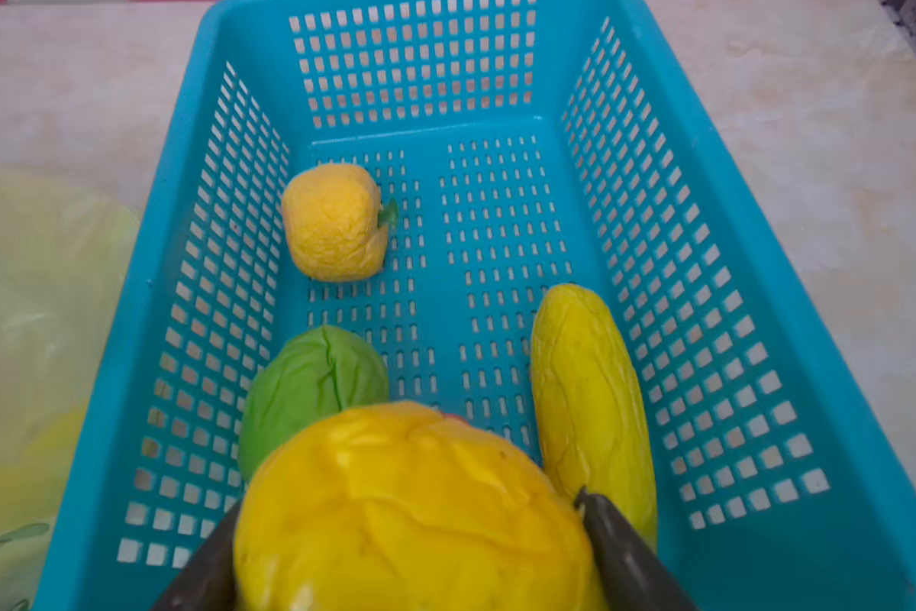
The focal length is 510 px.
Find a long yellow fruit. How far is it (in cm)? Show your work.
Pixel: (586, 386)
Endpoints: (538, 425), (643, 409)
Span in the image = sqrt((643 - 538)**2 + (425 - 409)**2) = 106 px
Actual span ~ 4.7 cm
Distance from the camera = focal length * actual span / span in the image = 510 * 4.7 / 106 = 22.6 cm
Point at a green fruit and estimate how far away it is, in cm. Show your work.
Pixel: (327, 376)
Endpoints: (242, 425), (374, 349)
Span in the image = sqrt((374 - 242)**2 + (425 - 349)**2) = 152 px
Actual span ~ 6.5 cm
Distance from the camera = focal length * actual span / span in the image = 510 * 6.5 / 152 = 21.8 cm
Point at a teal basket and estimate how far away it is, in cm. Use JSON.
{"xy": [489, 77], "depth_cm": 37.3}
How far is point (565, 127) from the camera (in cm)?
36.8
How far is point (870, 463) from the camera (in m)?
0.155
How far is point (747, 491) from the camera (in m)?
0.197
